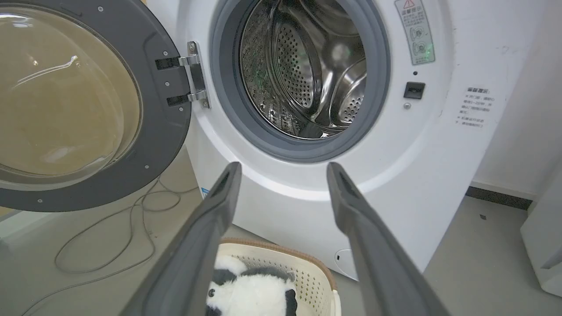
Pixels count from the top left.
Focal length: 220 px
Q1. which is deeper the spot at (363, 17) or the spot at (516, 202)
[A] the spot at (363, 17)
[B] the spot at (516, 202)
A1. [B] the spot at (516, 202)

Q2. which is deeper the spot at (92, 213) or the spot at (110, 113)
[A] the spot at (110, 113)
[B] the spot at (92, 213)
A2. [B] the spot at (92, 213)

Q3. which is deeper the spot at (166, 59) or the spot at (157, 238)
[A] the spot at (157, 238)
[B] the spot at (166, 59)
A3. [A] the spot at (157, 238)

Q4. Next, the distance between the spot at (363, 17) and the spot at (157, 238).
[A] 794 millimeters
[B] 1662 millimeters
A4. [A] 794 millimeters

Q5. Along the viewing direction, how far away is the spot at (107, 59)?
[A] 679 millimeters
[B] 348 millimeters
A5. [B] 348 millimeters

